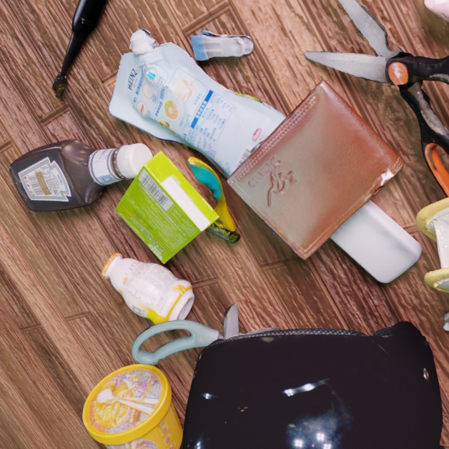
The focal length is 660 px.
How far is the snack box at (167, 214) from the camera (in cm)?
68.2
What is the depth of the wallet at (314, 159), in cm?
56.1
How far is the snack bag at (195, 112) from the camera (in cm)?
62.4
